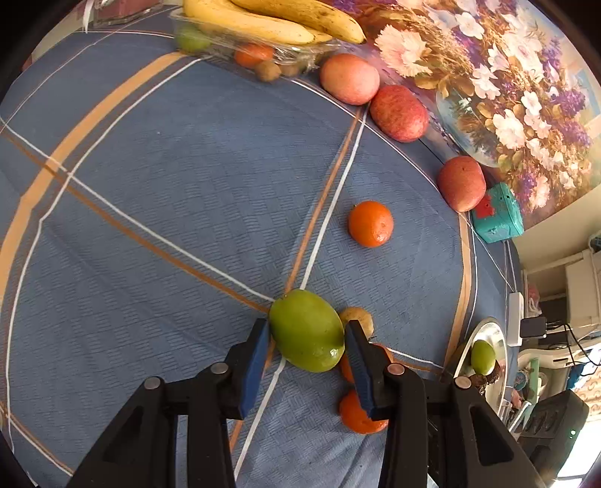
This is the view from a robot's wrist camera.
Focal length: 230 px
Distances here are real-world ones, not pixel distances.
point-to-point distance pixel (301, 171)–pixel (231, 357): 0.14 meters.
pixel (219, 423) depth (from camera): 0.05 meters.
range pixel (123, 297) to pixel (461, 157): 0.37 meters.
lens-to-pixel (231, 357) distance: 0.08 meters.
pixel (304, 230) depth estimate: 0.16 meters.
